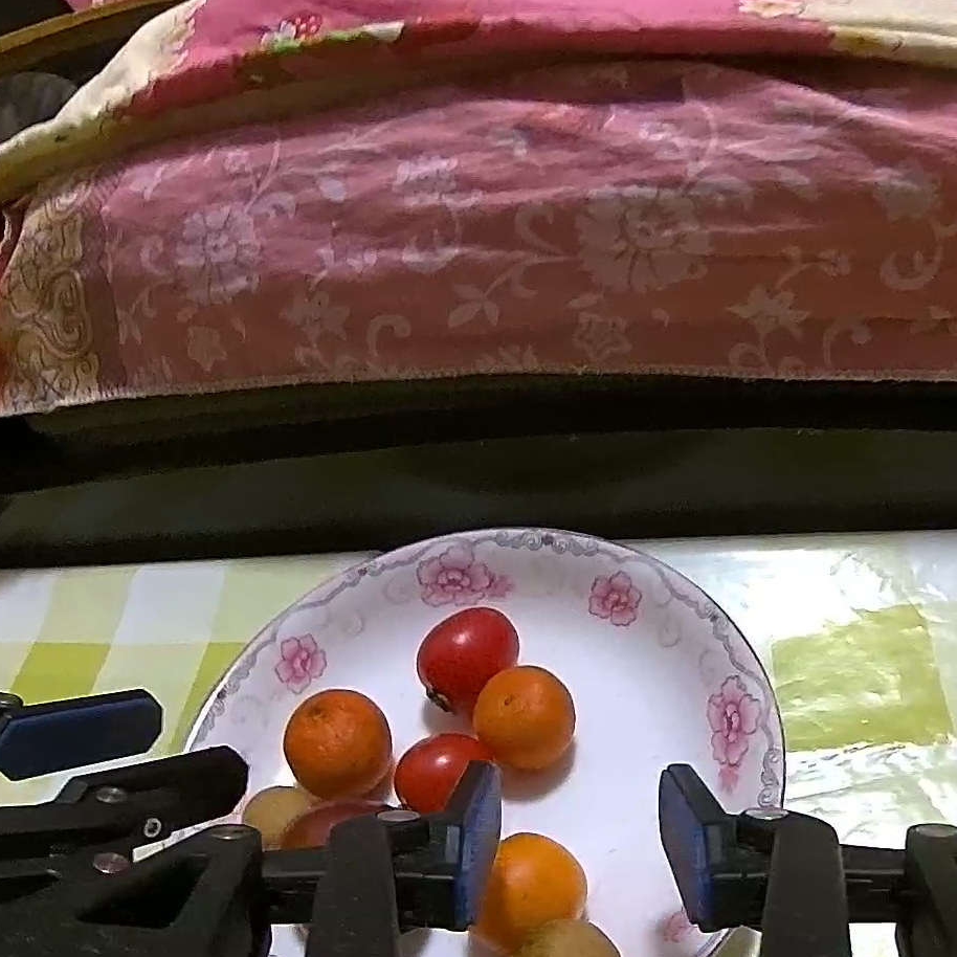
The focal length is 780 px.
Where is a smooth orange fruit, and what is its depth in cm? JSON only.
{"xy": [525, 708], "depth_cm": 22.1}
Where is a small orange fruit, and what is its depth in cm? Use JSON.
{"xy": [338, 741], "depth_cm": 21.9}
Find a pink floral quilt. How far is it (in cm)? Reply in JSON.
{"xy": [687, 217], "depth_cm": 23.2}
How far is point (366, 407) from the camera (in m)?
0.29
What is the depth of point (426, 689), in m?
0.24
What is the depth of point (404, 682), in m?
0.26
